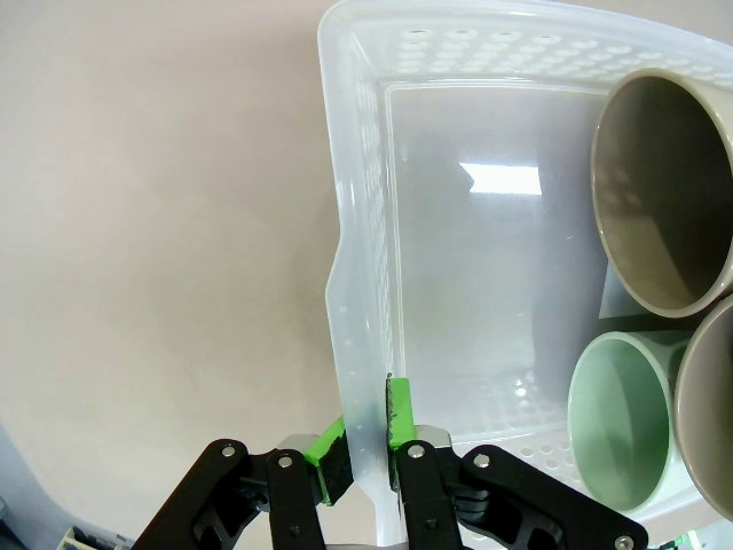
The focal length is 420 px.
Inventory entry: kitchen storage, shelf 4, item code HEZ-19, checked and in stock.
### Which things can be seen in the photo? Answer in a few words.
Gripper, plastic basket, three cups

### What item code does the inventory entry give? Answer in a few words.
HEZ-19

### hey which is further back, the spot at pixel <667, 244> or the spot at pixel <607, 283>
the spot at pixel <607, 283>

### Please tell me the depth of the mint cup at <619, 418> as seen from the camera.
175 mm

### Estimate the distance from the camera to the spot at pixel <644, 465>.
151 mm

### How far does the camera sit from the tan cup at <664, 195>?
144 mm

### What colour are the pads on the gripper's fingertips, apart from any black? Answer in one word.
Green

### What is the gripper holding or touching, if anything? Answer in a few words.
The edge of a plastic basket

